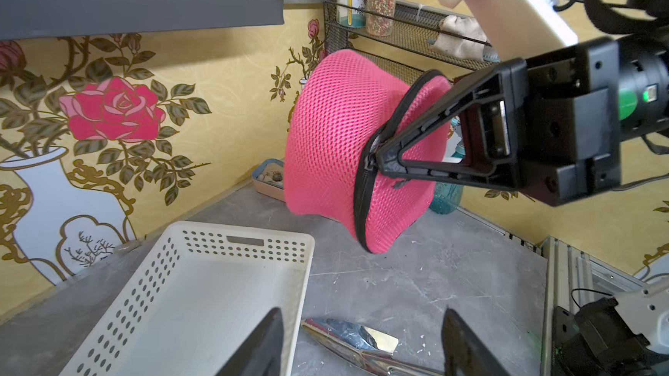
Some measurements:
the basket seen at x=244, y=230 horizontal side vs hand = left
remaining stroke from the jaw tips to the basket seen at x=244, y=230 (cm) = 31.6
